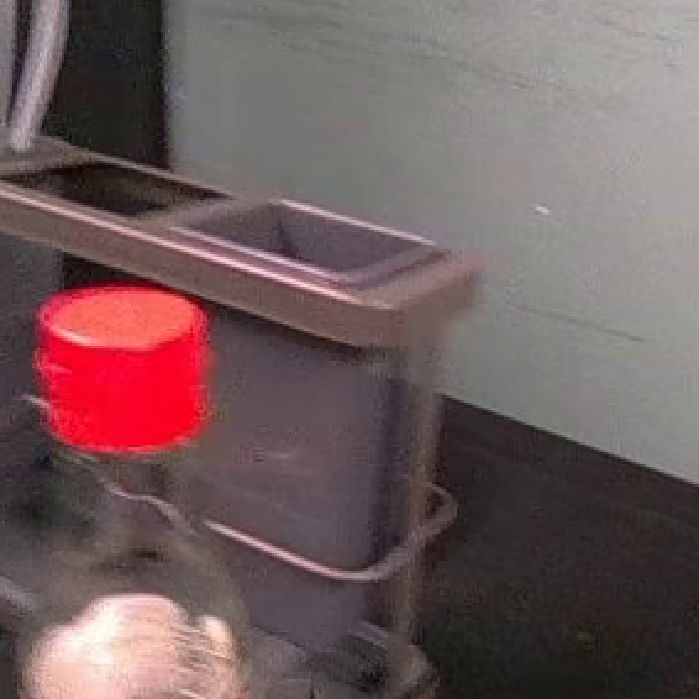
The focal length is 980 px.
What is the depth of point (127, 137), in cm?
97.2
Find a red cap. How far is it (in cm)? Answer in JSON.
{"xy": [119, 347], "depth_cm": 17.2}
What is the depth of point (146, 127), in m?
0.971
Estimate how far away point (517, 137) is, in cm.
82.6
